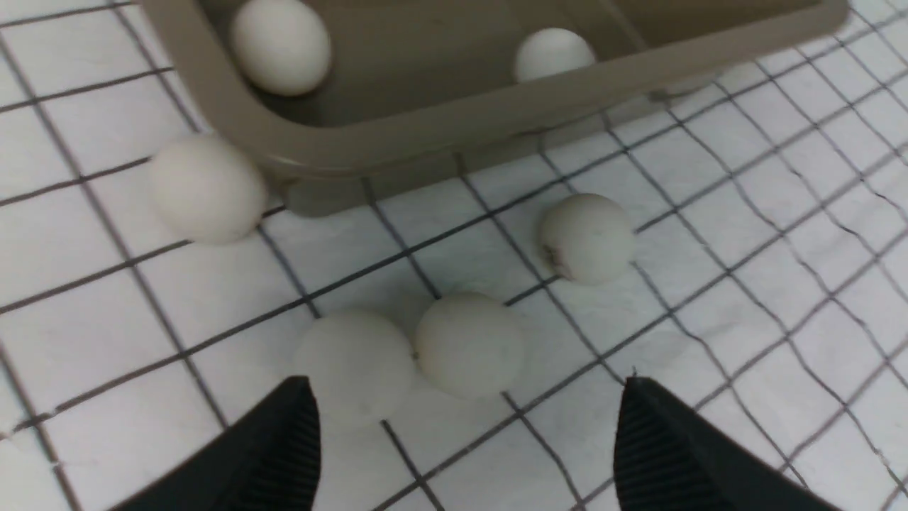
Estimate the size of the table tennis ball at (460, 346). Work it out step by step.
True size ~ 4.0 cm
Endpoints: (417, 353), (523, 338)
Apparent size = sqrt((523 - 417)**2 + (353 - 338)**2) = 107 px
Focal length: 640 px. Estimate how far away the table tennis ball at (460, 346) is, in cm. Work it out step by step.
Distance = focal length * true size / apparent size = 640 * 4.0 / 107 = 23.9 cm
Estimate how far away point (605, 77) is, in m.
0.228
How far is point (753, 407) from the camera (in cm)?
28.5
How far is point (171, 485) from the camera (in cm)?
8.0
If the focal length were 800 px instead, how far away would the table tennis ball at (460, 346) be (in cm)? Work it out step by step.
Distance = focal length * true size / apparent size = 800 * 4.0 / 107 = 29.9 cm
